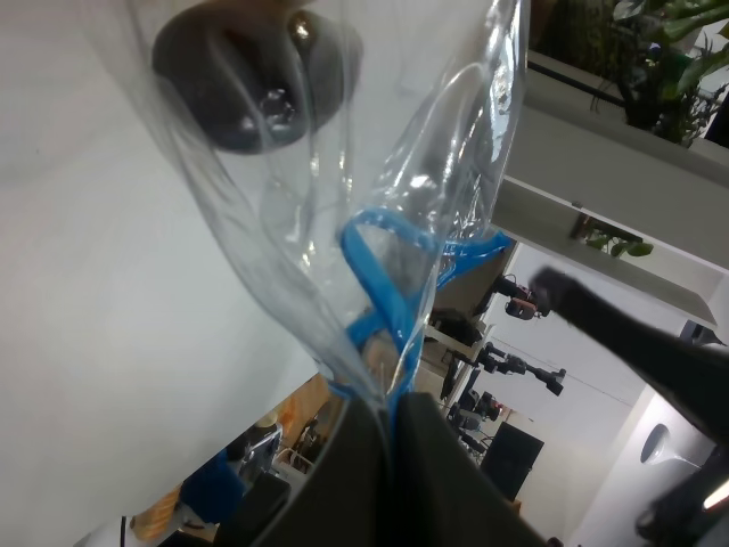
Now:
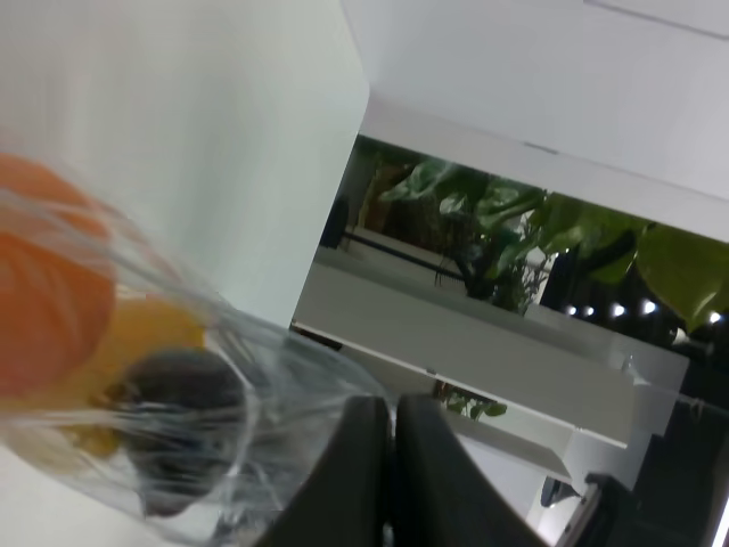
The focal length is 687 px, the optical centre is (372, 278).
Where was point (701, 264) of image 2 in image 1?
out of view
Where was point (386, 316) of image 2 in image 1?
[532, 143]
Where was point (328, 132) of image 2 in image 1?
out of view
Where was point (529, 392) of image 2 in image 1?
[683, 233]
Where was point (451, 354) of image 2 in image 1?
[600, 188]
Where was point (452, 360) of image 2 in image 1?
[601, 194]
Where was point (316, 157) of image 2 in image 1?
out of view
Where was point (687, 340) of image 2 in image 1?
out of view
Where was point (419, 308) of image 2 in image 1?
[570, 135]
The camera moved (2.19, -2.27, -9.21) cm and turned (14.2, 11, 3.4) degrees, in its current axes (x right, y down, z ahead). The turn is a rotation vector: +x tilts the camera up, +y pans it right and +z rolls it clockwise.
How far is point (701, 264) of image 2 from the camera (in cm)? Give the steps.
Match in image 1: out of view, so can't triangulate
Estimated depth ≈ 159.1 cm
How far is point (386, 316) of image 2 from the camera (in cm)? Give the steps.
Match in image 1: (532, 143)
Lens distortion: small
Without the rotation = (532, 143) rotated by (-14.2, -11, -3.4) degrees = (392, 312)
Disparity in x = 392 - 386 = 6 px, too small to triangulate
Estimated depth ≈ 373.5 cm
